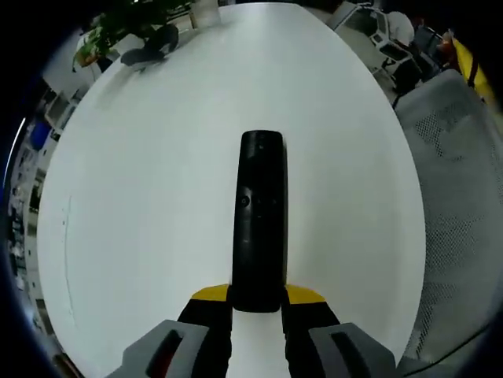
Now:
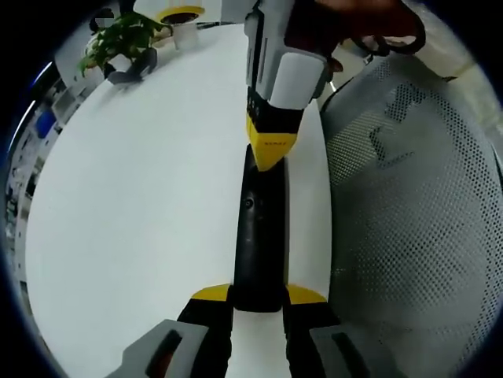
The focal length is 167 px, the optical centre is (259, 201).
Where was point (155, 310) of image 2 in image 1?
hidden
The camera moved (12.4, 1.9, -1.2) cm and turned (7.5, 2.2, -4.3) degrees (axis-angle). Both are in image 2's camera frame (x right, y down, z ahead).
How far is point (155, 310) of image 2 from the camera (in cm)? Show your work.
In image 1: hidden, so can't triangulate
Estimated depth ≈ 11.1 cm
